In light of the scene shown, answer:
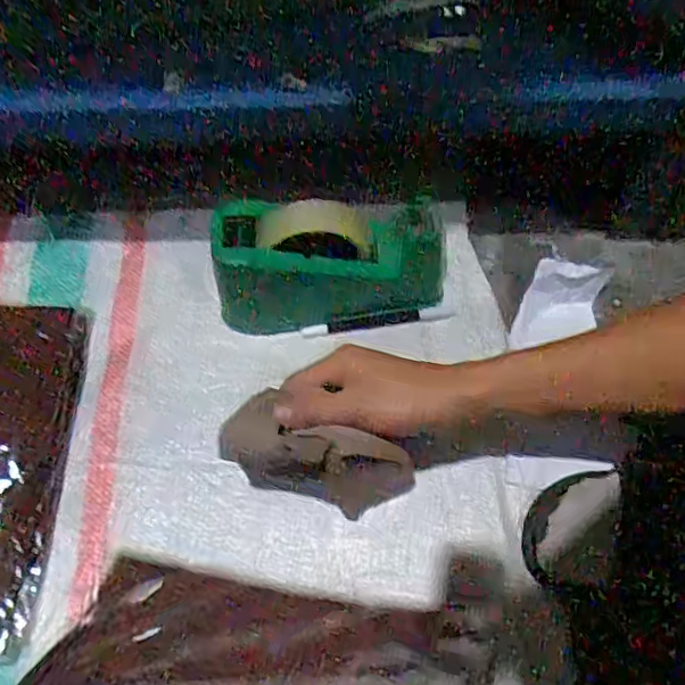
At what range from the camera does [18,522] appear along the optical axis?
0.49 meters

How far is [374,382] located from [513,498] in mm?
158

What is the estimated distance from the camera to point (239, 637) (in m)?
0.46

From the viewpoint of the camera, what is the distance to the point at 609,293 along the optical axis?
57.6cm

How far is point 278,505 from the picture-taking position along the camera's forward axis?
0.51 m

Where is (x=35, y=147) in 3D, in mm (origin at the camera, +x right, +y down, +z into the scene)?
(-269, -171, 569)

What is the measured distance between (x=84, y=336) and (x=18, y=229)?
0.14 meters

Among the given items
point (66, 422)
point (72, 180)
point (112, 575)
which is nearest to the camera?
point (112, 575)

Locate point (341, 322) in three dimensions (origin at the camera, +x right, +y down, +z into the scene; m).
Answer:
(0.000, -0.017, 0.569)

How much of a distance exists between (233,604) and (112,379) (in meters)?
0.22

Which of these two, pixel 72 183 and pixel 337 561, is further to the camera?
pixel 72 183

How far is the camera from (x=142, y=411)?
1.801ft

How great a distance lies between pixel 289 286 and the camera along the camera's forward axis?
1.794 feet

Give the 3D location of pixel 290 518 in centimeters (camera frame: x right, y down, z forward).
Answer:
(-4.1, 13.8, 51.0)

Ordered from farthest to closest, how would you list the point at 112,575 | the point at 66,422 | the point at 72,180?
1. the point at 72,180
2. the point at 66,422
3. the point at 112,575

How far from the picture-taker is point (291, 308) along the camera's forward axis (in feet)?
1.84

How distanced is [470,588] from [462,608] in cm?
1.5

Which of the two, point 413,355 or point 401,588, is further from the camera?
point 413,355

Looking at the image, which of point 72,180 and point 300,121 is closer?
point 300,121

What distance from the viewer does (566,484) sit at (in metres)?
0.51

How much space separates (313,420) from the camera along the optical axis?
0.45m

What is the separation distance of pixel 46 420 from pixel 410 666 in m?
0.34

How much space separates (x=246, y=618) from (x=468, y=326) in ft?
0.98
